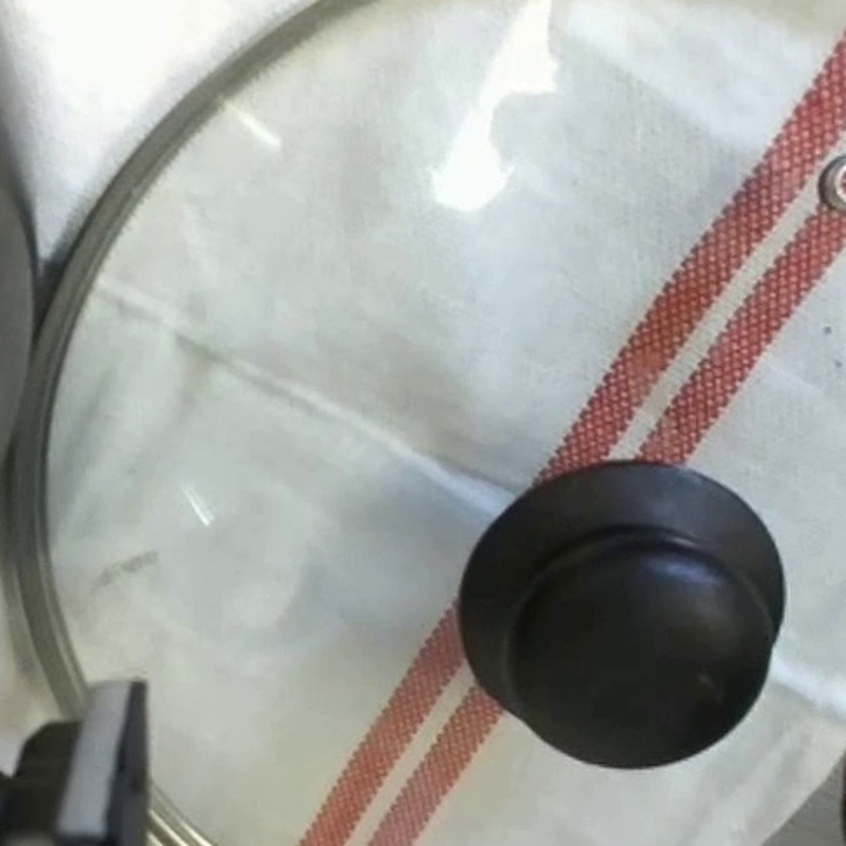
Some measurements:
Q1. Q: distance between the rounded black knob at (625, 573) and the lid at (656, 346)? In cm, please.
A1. 5.9

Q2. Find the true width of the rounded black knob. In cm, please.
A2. 5.6

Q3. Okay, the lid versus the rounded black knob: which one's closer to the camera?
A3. rounded black knob

